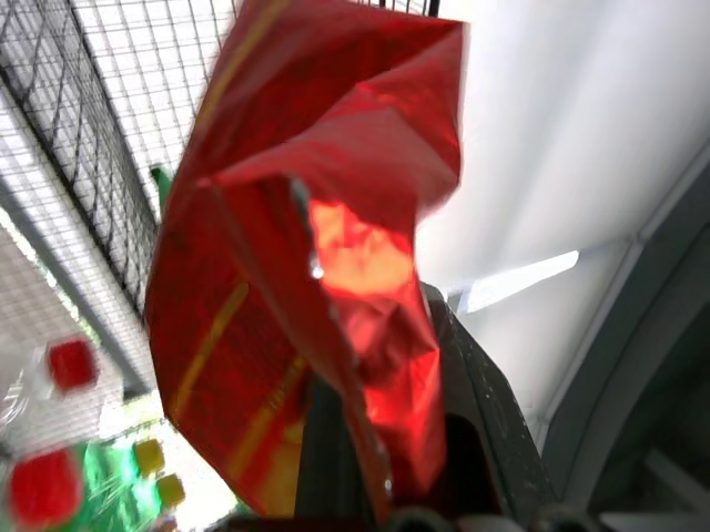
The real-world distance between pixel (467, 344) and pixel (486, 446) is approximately 0.019 m.
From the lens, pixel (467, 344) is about 0.077 m away.
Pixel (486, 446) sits 0.062 m from the camera.
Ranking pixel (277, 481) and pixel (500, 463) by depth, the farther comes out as pixel (277, 481).
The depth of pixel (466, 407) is 0.065 m.
